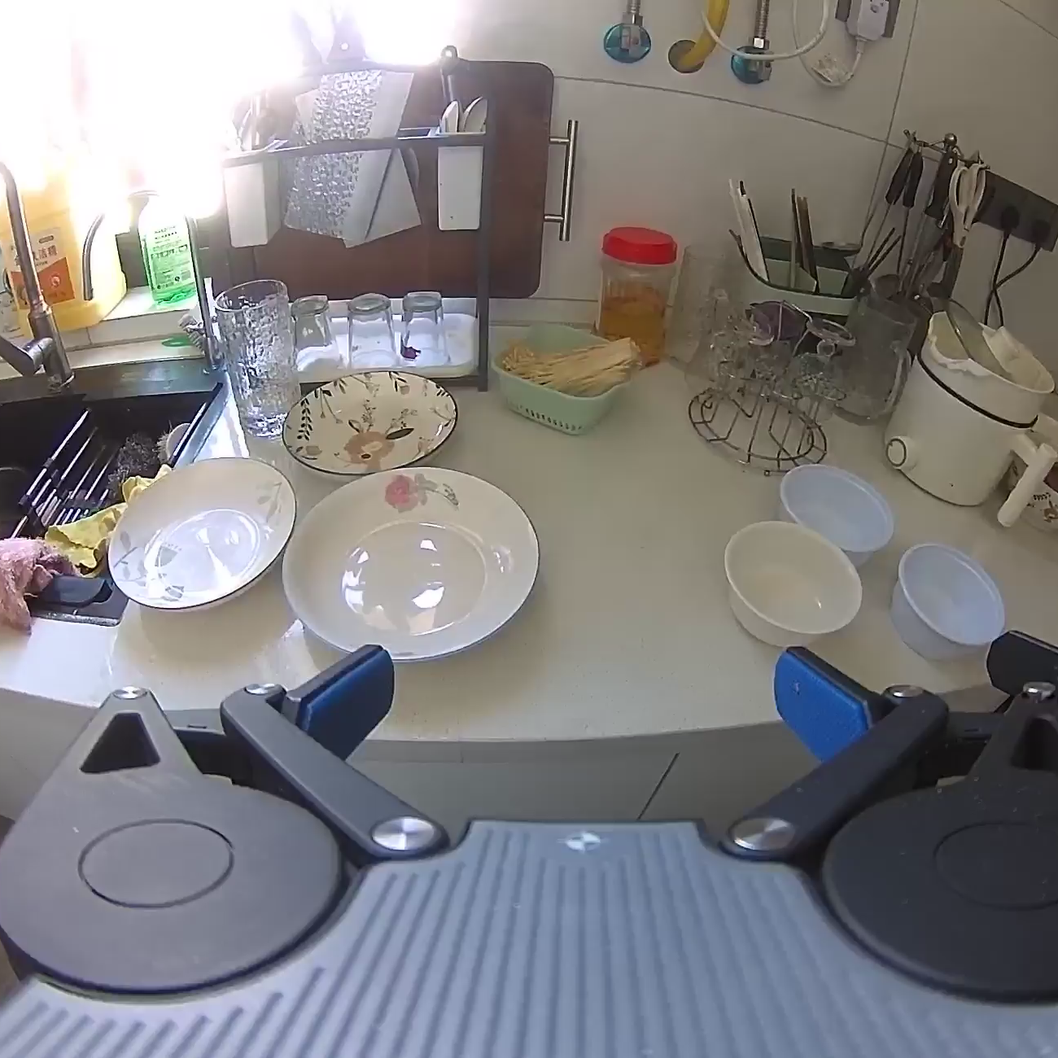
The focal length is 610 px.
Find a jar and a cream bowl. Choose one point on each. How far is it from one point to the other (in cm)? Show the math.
Jar: pixel (638, 294), depth ≈ 70.7 cm
Cream bowl: pixel (791, 579), depth ≈ 50.9 cm
Gap across the image ≈ 34.2 cm
Depth gap = 70.7 − 50.9 = 19.8 cm
Total distance = √(gap across the image² + depth gap²) = √(34.2² + 19.8²) = 39.5 cm
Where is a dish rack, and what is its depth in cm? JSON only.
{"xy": [485, 244], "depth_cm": 57.4}
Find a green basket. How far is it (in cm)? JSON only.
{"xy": [561, 378], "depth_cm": 62.3}
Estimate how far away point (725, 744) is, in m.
0.43
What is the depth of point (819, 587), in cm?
49.5
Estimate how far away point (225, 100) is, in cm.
42.9
